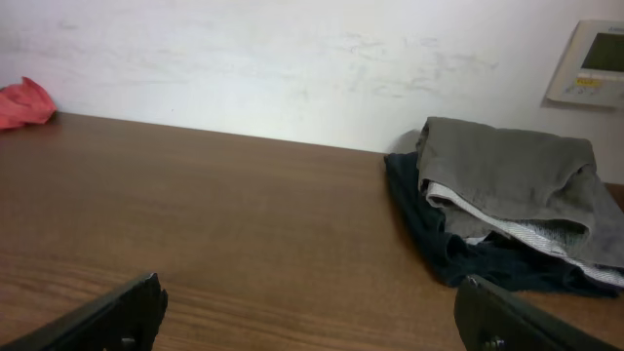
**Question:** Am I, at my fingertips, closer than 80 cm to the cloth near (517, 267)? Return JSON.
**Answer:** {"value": true}

